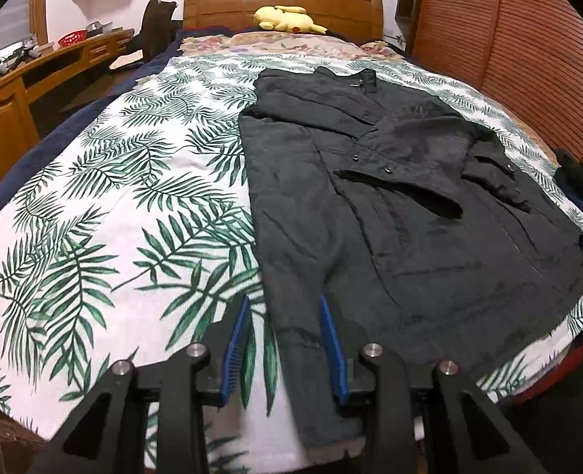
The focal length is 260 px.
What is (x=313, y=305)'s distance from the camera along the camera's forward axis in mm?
129

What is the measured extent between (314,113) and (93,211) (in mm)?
310

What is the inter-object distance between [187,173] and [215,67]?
0.589 metres

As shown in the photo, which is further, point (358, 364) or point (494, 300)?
point (494, 300)

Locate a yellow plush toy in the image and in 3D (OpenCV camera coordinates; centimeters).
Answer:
[287, 18], at (-1.6, -138.4, 118.3)

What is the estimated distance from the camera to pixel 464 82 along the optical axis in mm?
945

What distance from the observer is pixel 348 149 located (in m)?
0.289

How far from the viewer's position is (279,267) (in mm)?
146

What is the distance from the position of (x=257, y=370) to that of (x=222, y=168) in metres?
0.219

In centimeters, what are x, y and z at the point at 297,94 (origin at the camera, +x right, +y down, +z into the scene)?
(1.1, -24.2, 38.7)

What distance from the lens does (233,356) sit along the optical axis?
0.274 feet

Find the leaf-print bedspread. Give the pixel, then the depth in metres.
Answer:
(123, 209), 0.199 metres

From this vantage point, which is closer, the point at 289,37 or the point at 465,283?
the point at 465,283

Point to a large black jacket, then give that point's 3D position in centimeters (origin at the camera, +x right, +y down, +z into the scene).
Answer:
[393, 193], at (9.5, -4.1, 22.3)

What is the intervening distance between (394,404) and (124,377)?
8.2 cm

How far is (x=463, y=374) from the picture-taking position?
0.058 metres

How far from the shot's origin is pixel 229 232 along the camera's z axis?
0.605 ft

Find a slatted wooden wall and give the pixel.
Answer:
(518, 43)

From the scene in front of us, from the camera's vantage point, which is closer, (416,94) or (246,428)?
(246,428)

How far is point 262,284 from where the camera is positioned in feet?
0.481

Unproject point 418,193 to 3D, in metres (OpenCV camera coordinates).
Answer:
(0.123, -0.042, 0.226)
